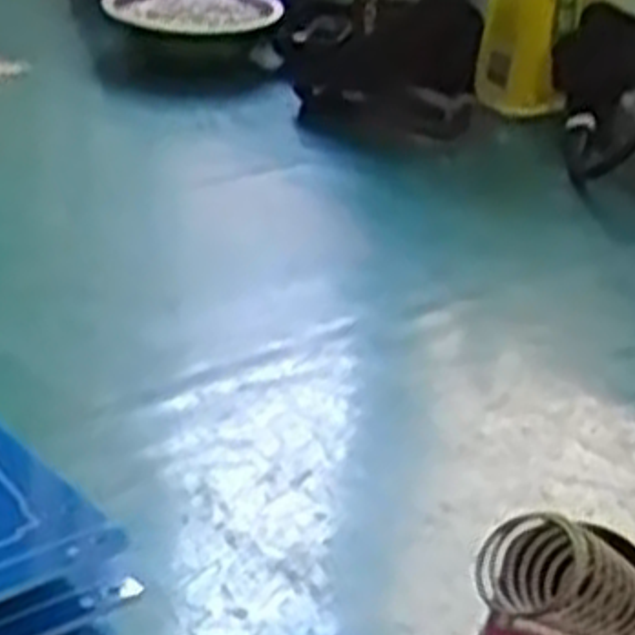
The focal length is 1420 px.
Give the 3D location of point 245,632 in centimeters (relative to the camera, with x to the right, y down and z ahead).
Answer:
(-2.5, 10.9, 48.4)

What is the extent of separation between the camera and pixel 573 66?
94.1cm

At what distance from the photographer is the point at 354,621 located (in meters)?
0.50

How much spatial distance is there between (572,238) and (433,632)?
37.7 cm

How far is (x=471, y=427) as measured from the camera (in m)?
0.61

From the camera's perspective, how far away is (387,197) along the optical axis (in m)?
0.86

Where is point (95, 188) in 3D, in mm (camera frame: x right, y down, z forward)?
(-125, -72, 812)

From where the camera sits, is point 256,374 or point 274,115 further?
point 274,115

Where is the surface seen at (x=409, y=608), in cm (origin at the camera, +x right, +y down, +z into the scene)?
(3.3, 10.5, 50.5)

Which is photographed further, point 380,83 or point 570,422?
point 380,83

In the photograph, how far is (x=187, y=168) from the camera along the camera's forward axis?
0.85 m

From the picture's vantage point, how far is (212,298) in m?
0.70

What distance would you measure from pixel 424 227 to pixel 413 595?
1.152 feet

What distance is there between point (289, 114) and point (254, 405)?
36.2cm

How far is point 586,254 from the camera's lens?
808mm

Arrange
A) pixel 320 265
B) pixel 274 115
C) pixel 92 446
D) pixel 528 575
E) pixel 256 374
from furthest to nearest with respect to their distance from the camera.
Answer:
pixel 274 115 > pixel 320 265 > pixel 256 374 > pixel 92 446 > pixel 528 575

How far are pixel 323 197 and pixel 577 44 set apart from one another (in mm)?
220

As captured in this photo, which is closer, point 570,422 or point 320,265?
point 570,422

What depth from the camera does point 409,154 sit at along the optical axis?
0.91 m

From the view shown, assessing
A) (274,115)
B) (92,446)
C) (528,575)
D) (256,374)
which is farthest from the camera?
(274,115)

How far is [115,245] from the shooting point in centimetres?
74.5

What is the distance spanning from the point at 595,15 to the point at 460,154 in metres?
0.13

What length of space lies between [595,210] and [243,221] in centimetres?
20.9
